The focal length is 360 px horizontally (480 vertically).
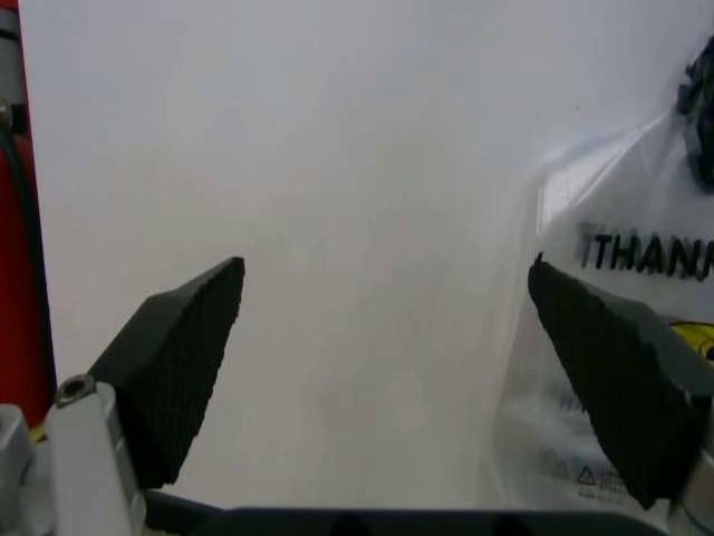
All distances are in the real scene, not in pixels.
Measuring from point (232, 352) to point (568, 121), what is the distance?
0.467m

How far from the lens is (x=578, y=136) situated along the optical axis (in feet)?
1.302

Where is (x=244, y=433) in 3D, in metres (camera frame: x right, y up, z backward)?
(-0.159, -0.179, -0.522)

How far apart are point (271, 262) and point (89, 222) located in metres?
0.255

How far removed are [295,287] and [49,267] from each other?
1.178ft

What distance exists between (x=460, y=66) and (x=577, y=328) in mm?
350

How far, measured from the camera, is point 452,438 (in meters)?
0.488

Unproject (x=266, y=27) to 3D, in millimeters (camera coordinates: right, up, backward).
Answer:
(-101, 206, -408)

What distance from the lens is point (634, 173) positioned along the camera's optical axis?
0.377 meters

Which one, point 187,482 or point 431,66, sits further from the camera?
point 187,482

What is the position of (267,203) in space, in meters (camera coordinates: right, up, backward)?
(-0.109, 0.061, -0.451)

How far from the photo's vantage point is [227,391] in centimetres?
51.1

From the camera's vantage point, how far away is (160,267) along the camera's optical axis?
484 mm

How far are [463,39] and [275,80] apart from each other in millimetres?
214

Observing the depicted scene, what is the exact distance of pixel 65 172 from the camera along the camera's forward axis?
1.555ft

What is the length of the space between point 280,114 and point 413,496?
1.398 feet

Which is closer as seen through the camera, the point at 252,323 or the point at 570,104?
the point at 570,104

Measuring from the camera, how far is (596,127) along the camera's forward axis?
39.3 cm

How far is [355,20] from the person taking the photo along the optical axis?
1.302 feet

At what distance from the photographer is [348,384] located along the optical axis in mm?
488

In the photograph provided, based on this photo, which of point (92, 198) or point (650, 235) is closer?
point (650, 235)
